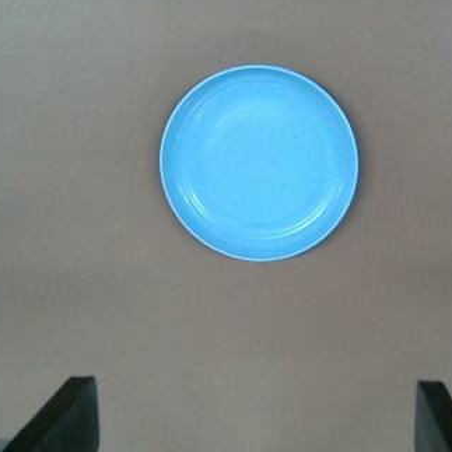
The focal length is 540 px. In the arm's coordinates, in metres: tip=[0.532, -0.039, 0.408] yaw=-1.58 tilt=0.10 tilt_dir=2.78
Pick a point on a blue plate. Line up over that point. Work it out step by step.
Blue plate: pixel (258, 149)
Where the gripper would land: (296, 172)
Error right in the image ≈ -0.038 m
Error up in the image ≈ 0.025 m
Image right, in the arm's axes = (cos(yaw), sin(yaw)) = (cos(-1.58), sin(-1.58)) = (-0.009, -1.000)
Image up, in the arm's axes = (-sin(yaw), cos(yaw)) = (1.000, -0.009)
Move = error right × image right + error up × image up = -0.038 × (-0.009, -1.000) + 0.025 × (1.000, -0.009) = (0.025, 0.038) m
Goal = tip + move = (0.532, -0.039) + (0.025, 0.038) = (0.557, -0.001) m
Length of the move = √(0.025² + 0.038²) = 0.045 m
Lined up before the move (within 0.02 m)? 0.045 ≥ 0.02, so no
